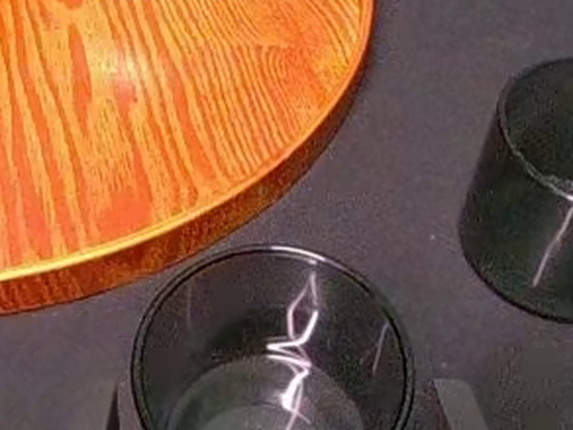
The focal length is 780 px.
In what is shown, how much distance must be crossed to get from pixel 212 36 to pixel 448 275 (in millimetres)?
148

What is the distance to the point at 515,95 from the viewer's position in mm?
243

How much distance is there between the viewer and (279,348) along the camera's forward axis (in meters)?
0.23

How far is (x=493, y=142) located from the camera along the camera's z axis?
233 millimetres

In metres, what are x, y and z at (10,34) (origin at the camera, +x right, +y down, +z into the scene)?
(-0.122, -0.080, 0.331)

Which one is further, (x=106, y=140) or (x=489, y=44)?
(x=489, y=44)

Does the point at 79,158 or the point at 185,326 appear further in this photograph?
the point at 79,158

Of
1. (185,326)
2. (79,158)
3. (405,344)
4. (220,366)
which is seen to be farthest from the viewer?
(79,158)

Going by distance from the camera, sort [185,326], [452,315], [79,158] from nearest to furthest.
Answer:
[185,326] < [452,315] < [79,158]

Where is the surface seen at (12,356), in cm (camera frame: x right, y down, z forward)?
(-8.6, 4.4, 23.9)

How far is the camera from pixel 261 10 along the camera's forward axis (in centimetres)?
34.5

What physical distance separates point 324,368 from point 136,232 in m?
0.07

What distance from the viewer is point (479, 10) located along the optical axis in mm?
356

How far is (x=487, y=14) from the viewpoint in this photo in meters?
0.35

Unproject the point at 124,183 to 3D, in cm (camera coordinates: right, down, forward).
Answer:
(-5.9, -1.2, 28.0)

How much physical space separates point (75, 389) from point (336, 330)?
0.269ft

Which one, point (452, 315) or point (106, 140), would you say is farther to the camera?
point (106, 140)

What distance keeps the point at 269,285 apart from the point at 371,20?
15.2 centimetres

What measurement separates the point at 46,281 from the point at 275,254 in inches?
3.15

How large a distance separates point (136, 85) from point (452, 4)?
0.500ft

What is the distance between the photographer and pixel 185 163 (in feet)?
0.94

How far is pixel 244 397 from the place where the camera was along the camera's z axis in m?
0.23

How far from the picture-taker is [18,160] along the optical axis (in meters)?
0.28
